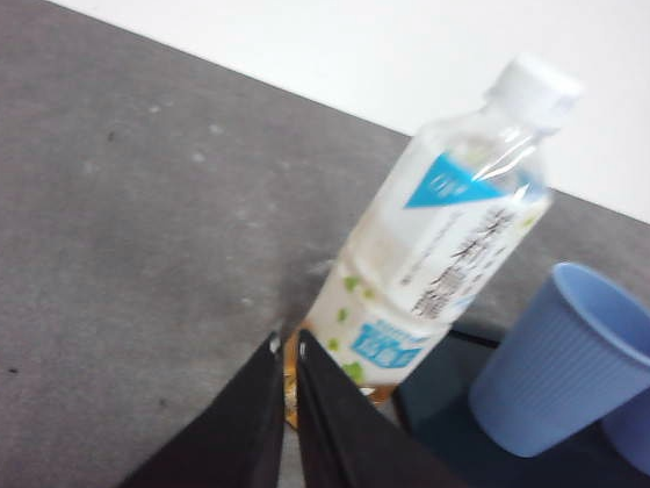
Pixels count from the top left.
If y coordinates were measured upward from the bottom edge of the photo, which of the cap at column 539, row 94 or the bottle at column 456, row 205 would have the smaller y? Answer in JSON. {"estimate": "the bottle"}
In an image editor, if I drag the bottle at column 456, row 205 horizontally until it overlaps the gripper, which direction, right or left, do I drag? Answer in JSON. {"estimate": "left"}
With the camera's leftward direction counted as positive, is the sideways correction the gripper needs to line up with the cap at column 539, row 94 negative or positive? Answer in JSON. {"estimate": "negative"}
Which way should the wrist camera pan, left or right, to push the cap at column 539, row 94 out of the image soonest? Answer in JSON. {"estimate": "left"}
